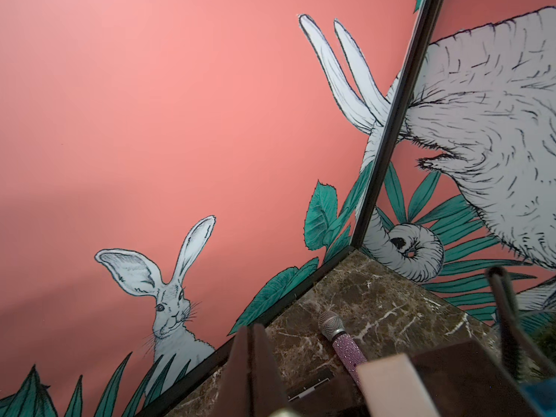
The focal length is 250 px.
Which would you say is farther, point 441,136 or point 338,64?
point 441,136

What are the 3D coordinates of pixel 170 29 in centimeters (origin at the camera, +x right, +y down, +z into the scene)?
(-10.9, -17.0, 23.6)

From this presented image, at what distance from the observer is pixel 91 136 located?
21.6 centimetres

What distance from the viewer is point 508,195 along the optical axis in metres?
0.641

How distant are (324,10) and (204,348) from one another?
0.600 meters

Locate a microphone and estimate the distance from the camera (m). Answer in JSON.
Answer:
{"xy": [344, 343], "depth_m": 0.516}

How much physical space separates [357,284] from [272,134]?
486mm

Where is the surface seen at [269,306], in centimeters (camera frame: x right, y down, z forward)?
(-2.5, 22.3, 62.9)

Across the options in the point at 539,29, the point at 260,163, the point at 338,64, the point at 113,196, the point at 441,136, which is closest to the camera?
the point at 113,196

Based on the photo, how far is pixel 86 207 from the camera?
0.235 metres

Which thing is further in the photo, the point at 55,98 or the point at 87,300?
the point at 87,300

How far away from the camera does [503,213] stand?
2.153 ft

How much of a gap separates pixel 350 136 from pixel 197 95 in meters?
0.439

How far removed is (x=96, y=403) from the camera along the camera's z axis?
13.12 inches

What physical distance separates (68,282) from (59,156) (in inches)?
5.07

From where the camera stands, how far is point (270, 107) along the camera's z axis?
0.389 meters

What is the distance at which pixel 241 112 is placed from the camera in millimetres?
347

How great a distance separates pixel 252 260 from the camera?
0.503 metres
